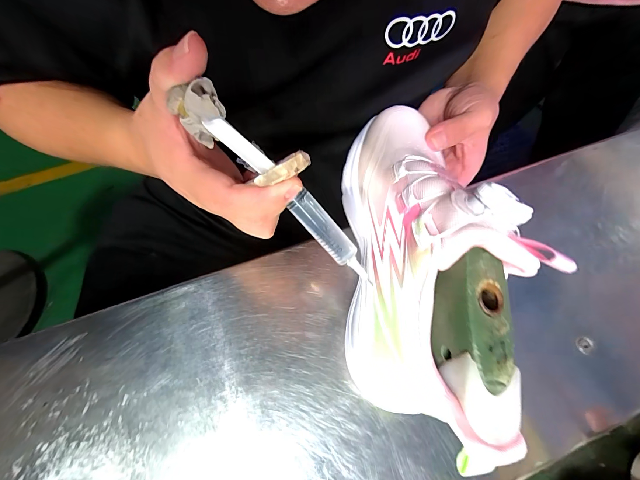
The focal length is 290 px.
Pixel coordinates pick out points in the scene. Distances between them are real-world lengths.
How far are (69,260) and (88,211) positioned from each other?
187mm

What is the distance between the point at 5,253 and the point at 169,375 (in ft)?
3.911

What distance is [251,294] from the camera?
26.3 centimetres

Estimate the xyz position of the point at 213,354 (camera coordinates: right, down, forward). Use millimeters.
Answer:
(-88, 94, 242)

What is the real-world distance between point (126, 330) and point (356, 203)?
219mm

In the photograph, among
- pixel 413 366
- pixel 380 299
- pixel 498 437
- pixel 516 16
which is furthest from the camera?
pixel 516 16

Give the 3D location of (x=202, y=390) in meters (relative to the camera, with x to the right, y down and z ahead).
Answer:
(-0.093, 0.119, 0.231)

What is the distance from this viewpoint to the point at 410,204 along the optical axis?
183 mm

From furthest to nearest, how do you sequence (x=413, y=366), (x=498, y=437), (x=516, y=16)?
(x=516, y=16) → (x=413, y=366) → (x=498, y=437)

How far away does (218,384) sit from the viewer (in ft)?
0.765

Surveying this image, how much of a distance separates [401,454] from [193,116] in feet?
0.880

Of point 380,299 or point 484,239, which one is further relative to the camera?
point 380,299

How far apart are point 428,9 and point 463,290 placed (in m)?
0.197

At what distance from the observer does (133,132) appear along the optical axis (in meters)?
0.198

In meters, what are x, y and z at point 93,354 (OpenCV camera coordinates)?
(-0.182, 0.092, 0.236)

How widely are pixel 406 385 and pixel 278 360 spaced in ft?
0.368

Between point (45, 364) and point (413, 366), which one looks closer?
point (413, 366)

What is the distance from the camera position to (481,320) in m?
0.143

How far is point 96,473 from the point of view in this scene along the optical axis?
8.02 inches

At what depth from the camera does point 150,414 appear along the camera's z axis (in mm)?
222

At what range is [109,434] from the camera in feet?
0.708

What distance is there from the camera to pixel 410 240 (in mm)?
172

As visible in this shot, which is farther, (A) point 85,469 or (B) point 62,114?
(B) point 62,114
